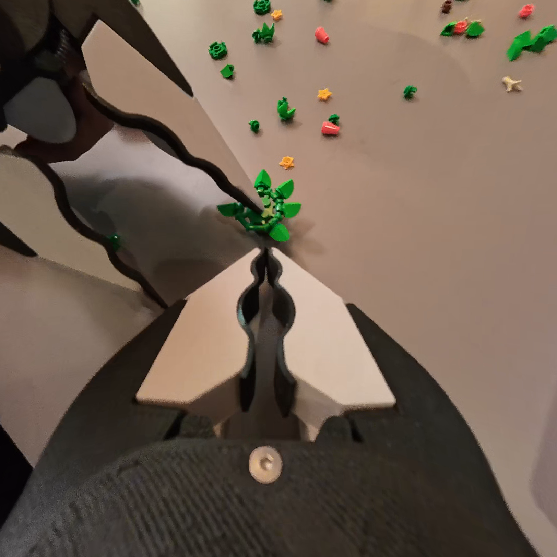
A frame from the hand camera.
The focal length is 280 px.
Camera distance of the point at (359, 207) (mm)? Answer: 177 mm.
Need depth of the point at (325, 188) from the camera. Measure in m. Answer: 0.184 m.
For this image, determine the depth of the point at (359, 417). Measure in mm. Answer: 63 mm.
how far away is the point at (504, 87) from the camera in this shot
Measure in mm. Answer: 191 mm.
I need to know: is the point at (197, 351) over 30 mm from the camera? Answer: Yes.
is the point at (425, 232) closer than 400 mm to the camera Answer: Yes.
